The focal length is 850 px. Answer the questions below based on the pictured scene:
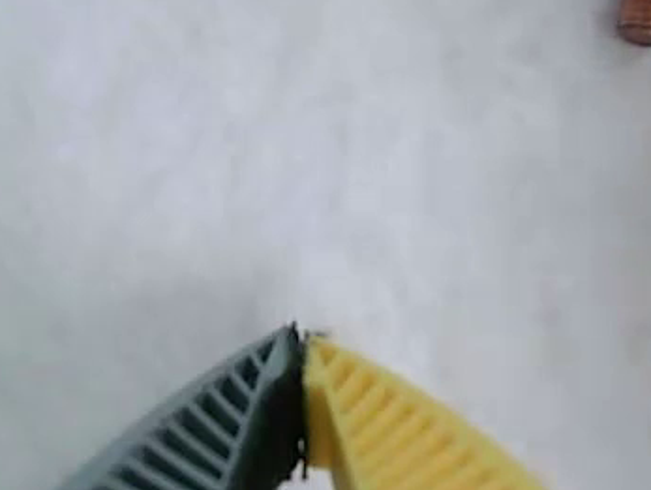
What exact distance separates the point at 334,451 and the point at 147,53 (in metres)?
0.080

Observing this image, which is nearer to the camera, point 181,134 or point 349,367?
point 349,367

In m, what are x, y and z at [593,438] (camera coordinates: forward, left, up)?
(0.139, -0.044, -0.031)

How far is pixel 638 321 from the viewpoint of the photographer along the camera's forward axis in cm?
14.1

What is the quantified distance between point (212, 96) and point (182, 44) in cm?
1.1

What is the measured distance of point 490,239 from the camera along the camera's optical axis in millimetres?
144

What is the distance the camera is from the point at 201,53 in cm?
15.0

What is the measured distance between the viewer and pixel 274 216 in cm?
14.6

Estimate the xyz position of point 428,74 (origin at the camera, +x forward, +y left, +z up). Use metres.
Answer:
(0.148, -0.018, 0.030)

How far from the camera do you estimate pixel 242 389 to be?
0.115m

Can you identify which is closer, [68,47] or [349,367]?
[349,367]

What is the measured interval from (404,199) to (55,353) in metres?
0.064

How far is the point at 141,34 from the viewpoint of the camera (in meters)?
0.151

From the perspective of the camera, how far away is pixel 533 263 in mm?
143

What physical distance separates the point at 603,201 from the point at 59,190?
9.4 centimetres

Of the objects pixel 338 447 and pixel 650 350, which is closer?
pixel 338 447

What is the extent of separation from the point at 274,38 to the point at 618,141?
2.48 inches

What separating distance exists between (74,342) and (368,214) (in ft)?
0.178

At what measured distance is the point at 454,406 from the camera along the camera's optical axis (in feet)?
0.464

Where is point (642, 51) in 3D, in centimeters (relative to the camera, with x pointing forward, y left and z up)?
(14.6, -5.6, 3.4)

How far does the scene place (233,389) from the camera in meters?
0.118
